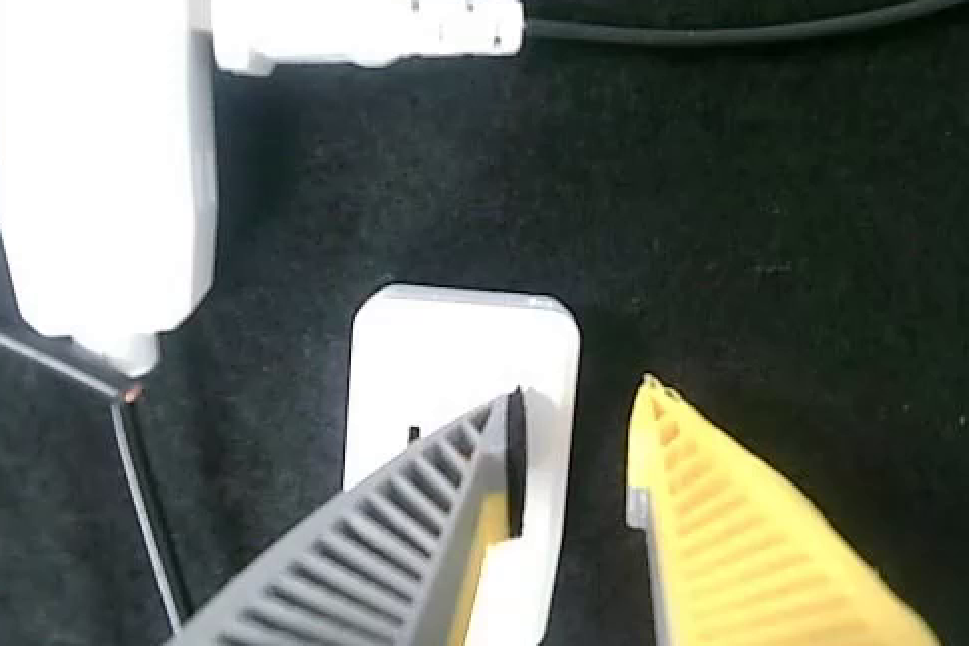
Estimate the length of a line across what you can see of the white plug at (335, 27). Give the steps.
True size ≈ 3.3 cm
Edge pixels: (206, 2), (476, 55)
Size in pixels = √((476 − 206)² + (55 − 2)²) = 275 px
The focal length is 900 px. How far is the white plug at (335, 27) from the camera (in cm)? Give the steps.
Depth = focal length × true size / size in pixels = 900 × 3.3 / 275 = 10.8 cm
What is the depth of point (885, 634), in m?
0.09
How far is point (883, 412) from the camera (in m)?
0.14
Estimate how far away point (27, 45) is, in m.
0.10
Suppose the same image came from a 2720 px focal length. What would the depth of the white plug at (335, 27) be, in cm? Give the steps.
Depth = focal length × true size / size in pixels = 2720 × 3.3 / 275 = 32.6 cm
